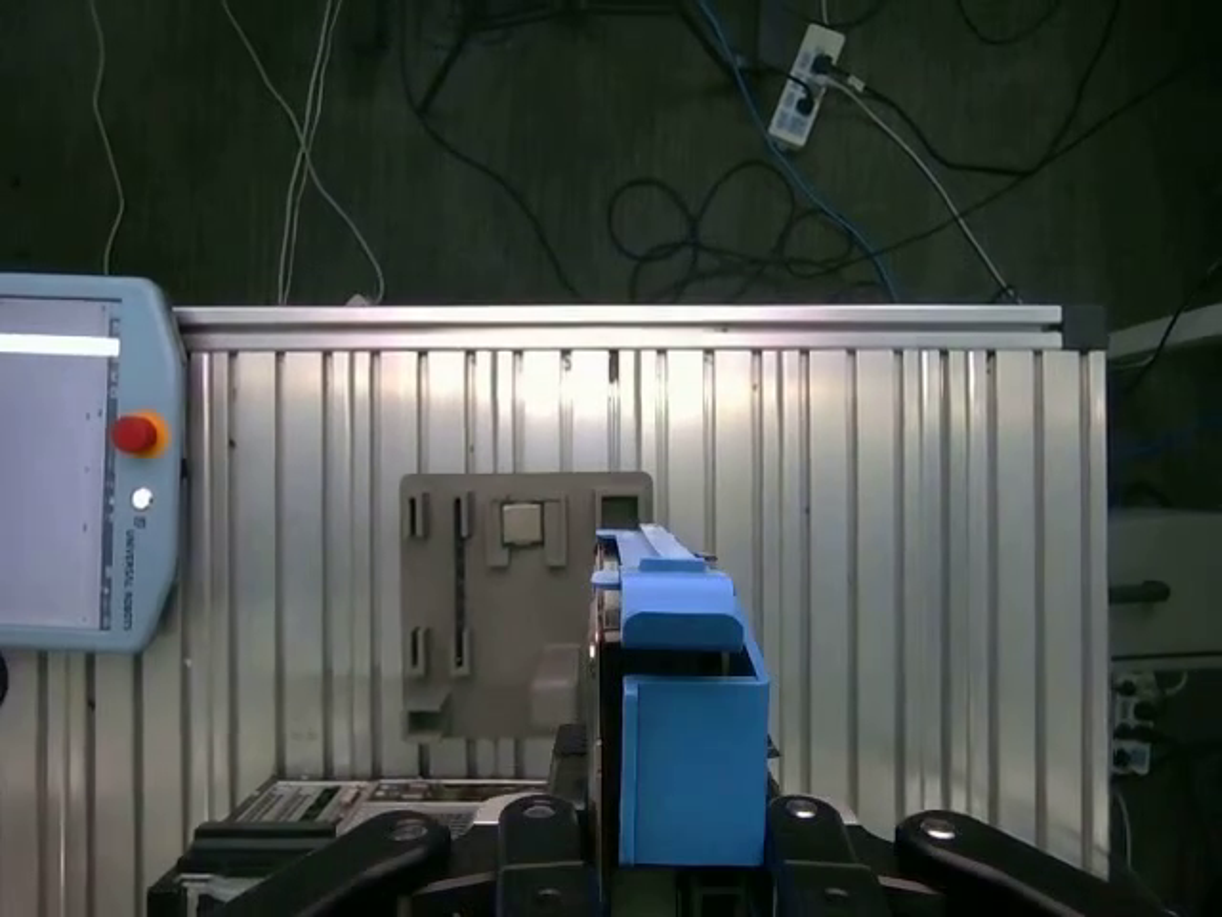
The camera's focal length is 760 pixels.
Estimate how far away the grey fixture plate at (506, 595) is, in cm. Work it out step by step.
Actual size ≈ 21.8 cm
Edges: (526, 474), (526, 738)
Size in pixels = 738 - 474 = 264 px
Distance = focal length * actual size / size in pixels = 760 * 21.8 / 264 = 62.8 cm
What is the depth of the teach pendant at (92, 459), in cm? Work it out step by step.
Actual size ≈ 29.5 cm
Edges: (92, 277), (92, 650)
Size in pixels = 650 - 277 = 373 px
Distance = focal length * actual size / size in pixels = 760 * 29.5 / 373 = 60.1 cm
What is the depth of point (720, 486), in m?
0.64
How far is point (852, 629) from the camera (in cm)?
63.5
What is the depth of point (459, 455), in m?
0.63
